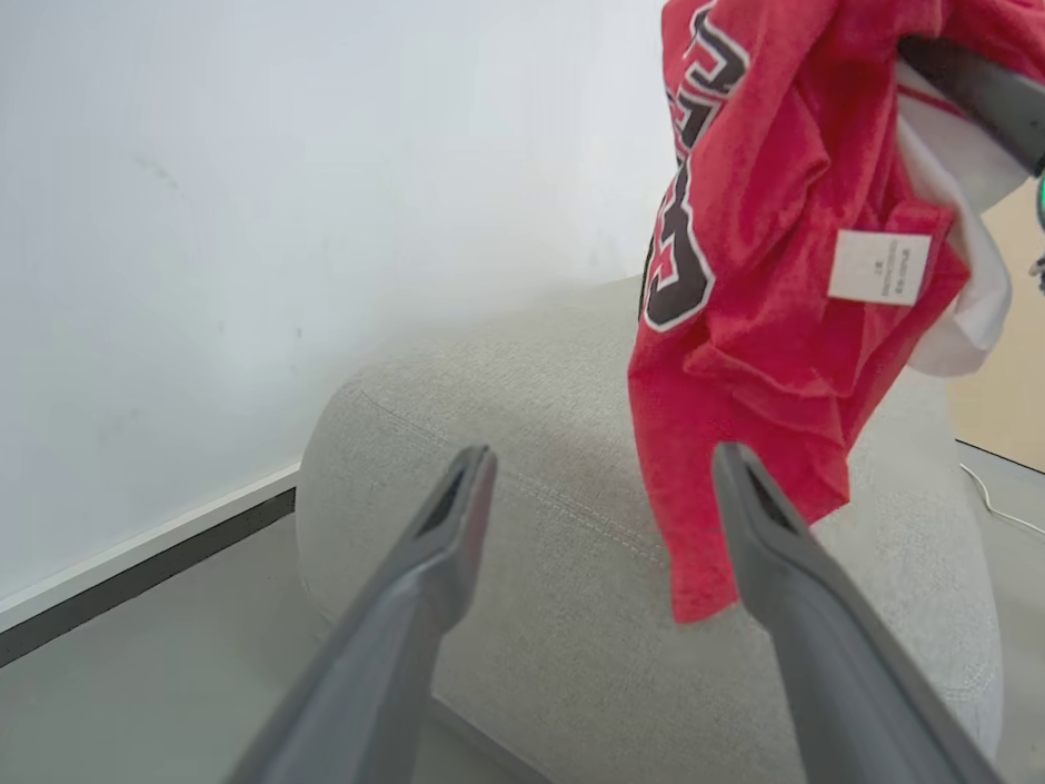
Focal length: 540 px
Operator: Which way, right or left, should the small white tag be shifted to be centred horizontally in the image?
Robot: left
Operator: From what you can see, is the small white tag narrow enough to fit between fingers opened to 60 mm? (yes/no)
Robot: Yes
